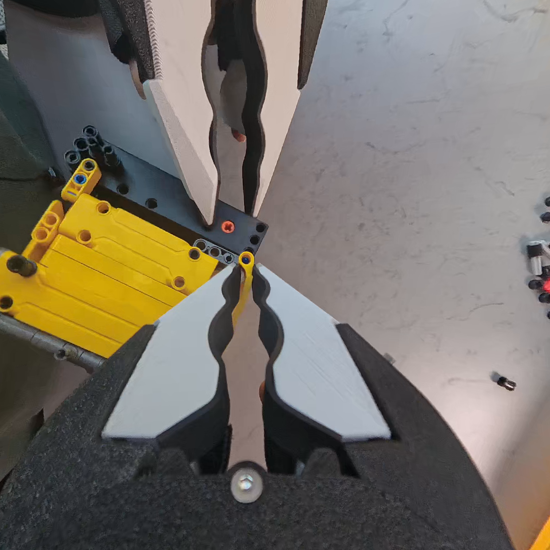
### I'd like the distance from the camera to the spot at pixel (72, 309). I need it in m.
0.124 meters

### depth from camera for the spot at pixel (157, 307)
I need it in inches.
5.3 inches

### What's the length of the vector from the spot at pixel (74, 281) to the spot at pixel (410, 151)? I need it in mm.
226 millimeters

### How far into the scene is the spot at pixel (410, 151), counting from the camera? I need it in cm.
22.1 centimeters

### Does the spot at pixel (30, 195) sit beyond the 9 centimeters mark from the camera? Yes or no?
yes

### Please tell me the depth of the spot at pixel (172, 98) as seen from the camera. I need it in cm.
11.7 centimeters

